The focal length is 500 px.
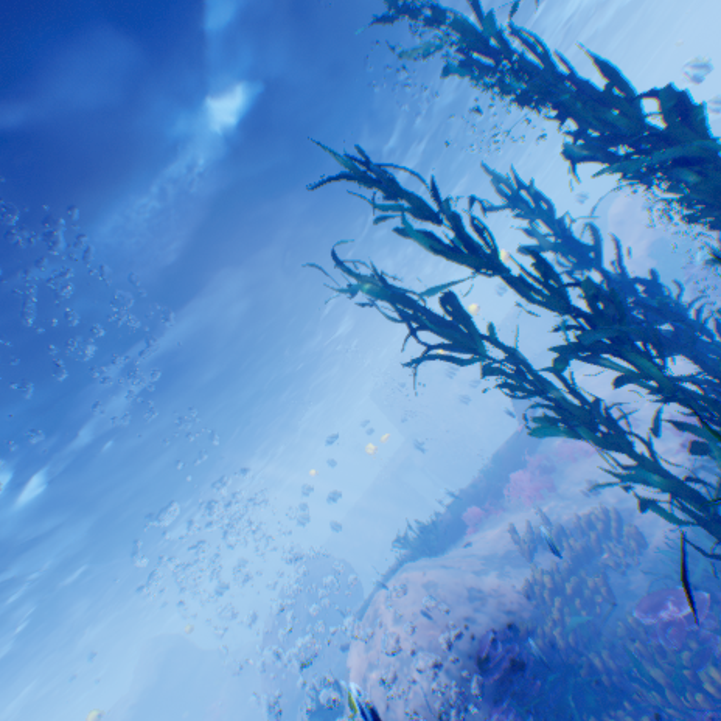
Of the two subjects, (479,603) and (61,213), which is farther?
(479,603)

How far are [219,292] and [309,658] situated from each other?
1762cm

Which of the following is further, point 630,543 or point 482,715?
point 630,543

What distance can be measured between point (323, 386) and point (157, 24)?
28.6 m

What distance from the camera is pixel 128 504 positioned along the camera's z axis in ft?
65.5

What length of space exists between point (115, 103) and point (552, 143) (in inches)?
1633

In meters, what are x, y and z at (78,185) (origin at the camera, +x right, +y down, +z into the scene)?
(-4.81, -2.96, 8.14)

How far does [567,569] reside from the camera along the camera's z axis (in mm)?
11287

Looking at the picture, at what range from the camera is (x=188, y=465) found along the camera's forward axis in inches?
902

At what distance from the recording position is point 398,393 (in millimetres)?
40685

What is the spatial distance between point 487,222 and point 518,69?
39657 mm

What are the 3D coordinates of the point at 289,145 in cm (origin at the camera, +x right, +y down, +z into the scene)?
(-181, -534, 1238)

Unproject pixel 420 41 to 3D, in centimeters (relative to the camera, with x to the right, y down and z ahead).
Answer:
(159, -885, 1416)

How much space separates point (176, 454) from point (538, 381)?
725 inches

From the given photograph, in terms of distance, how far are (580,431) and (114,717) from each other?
120 feet

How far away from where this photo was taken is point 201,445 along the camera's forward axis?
2239cm

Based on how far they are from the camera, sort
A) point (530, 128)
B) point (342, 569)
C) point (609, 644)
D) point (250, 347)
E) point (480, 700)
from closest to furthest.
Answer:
point (609, 644), point (480, 700), point (250, 347), point (342, 569), point (530, 128)

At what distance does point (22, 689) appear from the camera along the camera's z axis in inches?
1023

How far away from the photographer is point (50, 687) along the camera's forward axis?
102ft

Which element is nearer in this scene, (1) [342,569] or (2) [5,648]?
(2) [5,648]

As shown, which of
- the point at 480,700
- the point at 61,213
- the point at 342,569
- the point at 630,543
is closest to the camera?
the point at 61,213

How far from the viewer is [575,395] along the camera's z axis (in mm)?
5219

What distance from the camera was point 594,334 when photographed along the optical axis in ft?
15.8
